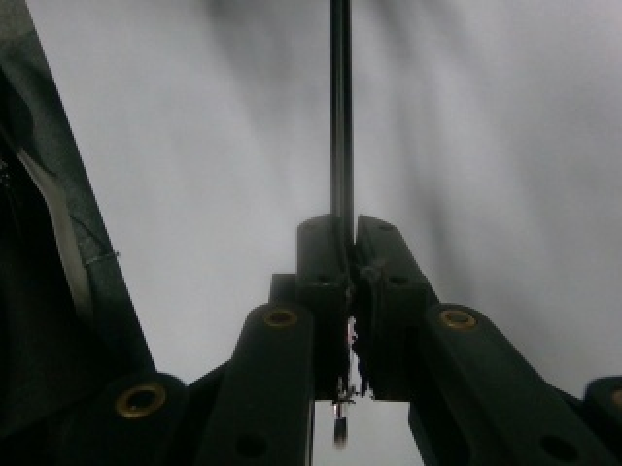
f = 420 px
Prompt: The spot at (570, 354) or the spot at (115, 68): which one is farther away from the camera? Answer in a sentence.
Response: In this photo, of the spot at (570, 354) and the spot at (115, 68), the more distant one is the spot at (115, 68).

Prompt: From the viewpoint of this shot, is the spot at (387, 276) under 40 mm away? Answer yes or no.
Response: no

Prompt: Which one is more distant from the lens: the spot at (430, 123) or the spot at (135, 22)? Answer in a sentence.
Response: In this photo, of the spot at (430, 123) and the spot at (135, 22), the more distant one is the spot at (135, 22).

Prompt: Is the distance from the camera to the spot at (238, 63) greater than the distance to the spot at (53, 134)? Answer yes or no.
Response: no

